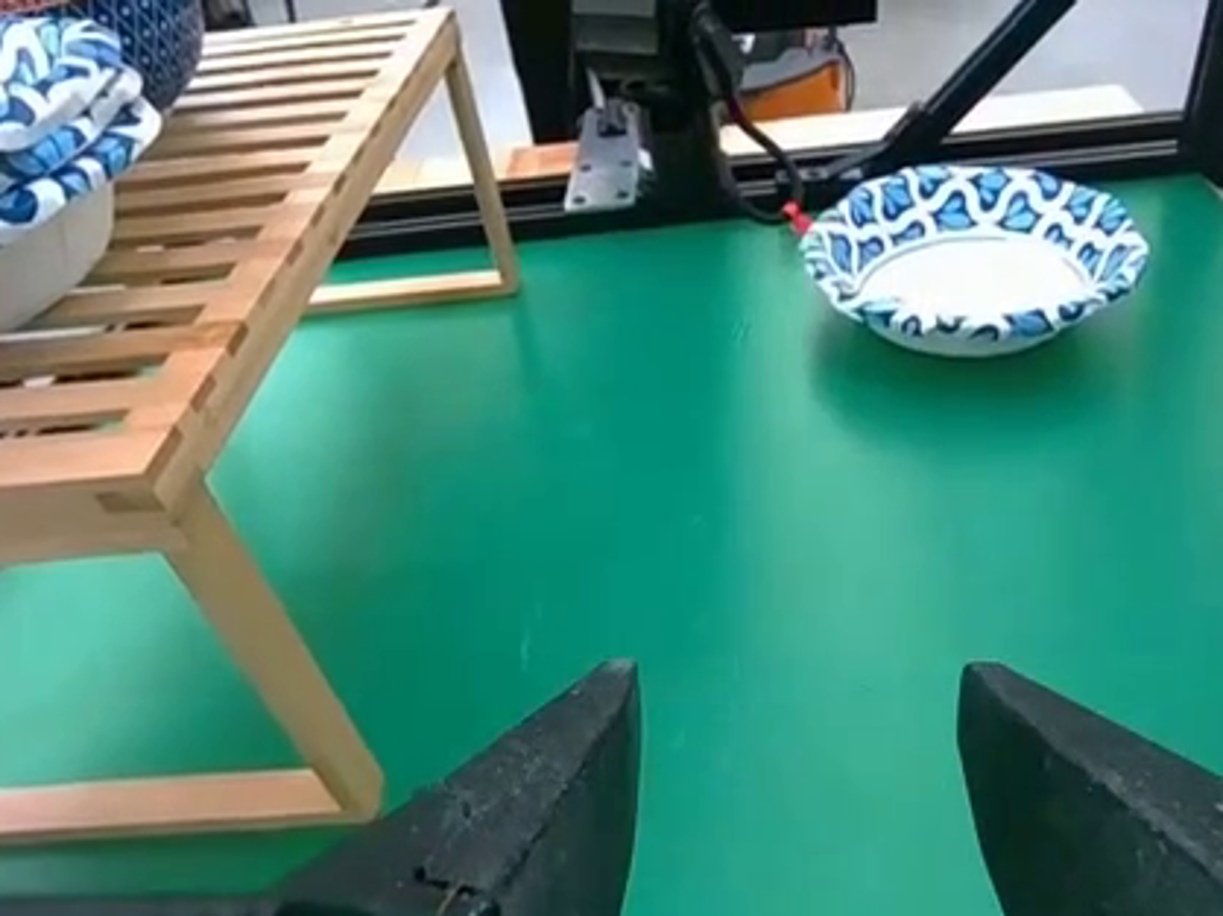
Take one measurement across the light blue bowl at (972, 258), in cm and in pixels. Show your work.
True size ≈ 17.8 cm
Edges: (806, 261), (1145, 261)
Size in pixels = 1145 - 806 = 339 px
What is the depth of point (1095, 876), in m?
0.076
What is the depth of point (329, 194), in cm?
34.4
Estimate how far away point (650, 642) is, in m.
0.394
